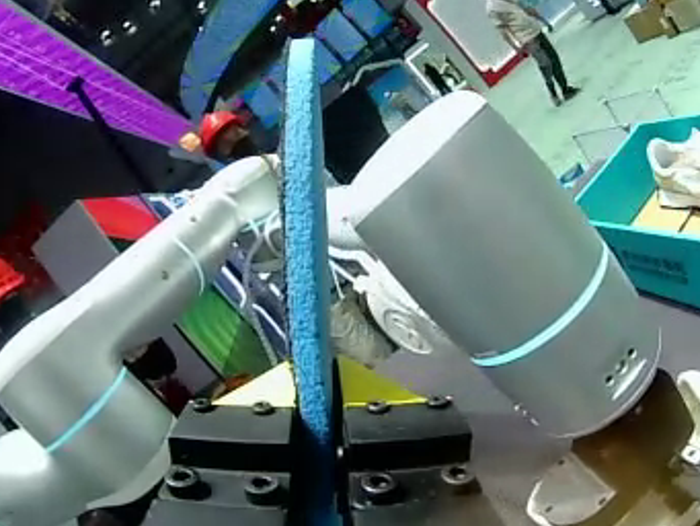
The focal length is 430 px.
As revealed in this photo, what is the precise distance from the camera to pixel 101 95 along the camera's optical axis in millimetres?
7035

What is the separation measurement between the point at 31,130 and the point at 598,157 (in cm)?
854.0

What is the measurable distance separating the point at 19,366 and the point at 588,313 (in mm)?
418

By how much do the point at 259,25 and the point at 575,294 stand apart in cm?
866.9

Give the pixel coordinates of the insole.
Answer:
(308, 284)

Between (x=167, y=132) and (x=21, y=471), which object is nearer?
(x=21, y=471)

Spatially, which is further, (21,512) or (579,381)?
(21,512)

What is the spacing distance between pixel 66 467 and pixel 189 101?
28.405 feet

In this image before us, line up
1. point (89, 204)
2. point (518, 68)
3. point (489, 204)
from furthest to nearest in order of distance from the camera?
point (518, 68) > point (89, 204) > point (489, 204)

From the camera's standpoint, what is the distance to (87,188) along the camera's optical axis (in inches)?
259.86

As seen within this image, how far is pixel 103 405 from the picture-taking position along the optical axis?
0.326m

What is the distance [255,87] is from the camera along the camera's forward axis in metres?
7.655

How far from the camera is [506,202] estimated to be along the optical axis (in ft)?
0.578

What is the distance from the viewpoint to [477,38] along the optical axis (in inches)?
275.77

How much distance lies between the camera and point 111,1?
5.560 m

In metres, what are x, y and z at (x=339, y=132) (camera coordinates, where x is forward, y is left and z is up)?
(7.168, 0.165, 2.214)

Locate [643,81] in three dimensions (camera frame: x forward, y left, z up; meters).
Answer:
(2.991, -2.674, 1.492)

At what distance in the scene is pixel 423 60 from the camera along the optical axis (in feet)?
24.287
